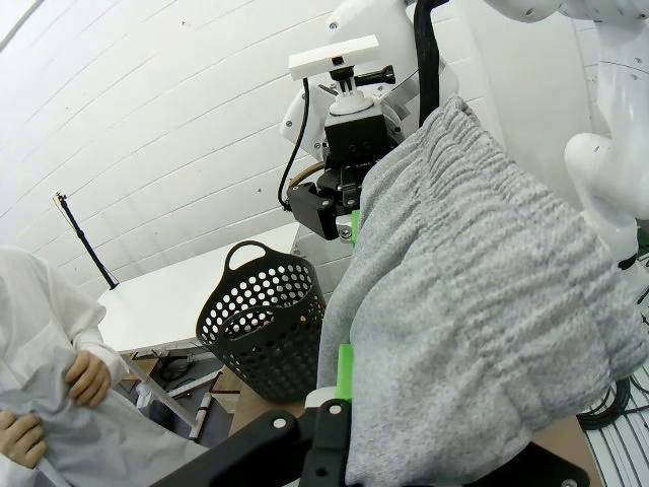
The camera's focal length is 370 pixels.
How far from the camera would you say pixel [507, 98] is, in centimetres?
I'd say 143.9 centimetres.
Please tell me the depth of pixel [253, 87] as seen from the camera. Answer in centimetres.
It's about 155.5 centimetres away.
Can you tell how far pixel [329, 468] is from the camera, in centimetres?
It's roughly 7.8 centimetres from the lens.
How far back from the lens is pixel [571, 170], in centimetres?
Looks like 57.9 centimetres.
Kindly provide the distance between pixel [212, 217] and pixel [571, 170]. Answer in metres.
About 1.625 metres apart.
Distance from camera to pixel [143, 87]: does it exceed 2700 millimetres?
no
